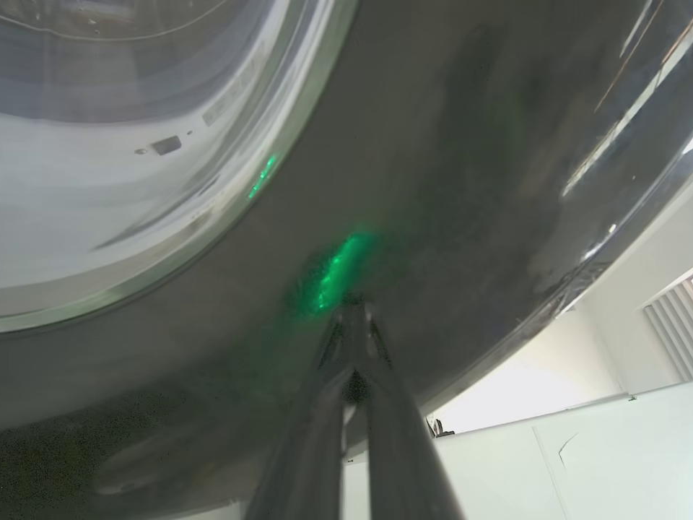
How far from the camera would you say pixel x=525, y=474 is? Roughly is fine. 1.08 meters
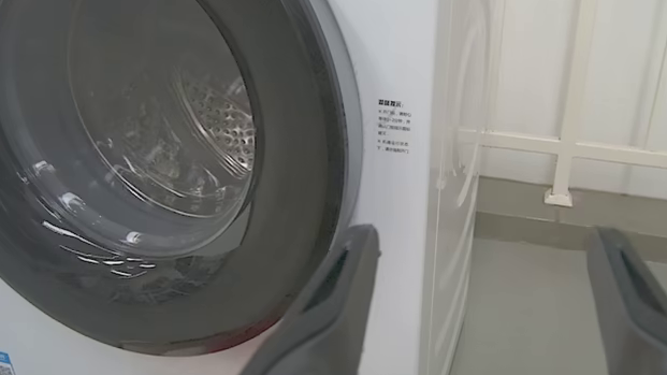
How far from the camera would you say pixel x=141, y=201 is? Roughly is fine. 0.64 meters
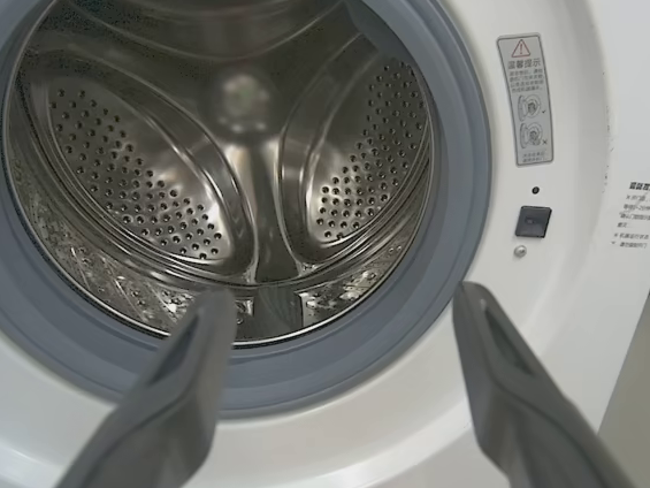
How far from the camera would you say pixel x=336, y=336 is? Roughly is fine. 0.40 meters
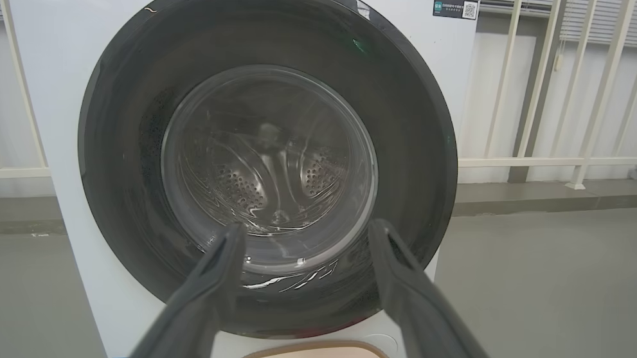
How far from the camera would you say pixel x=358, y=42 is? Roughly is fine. 0.39 meters
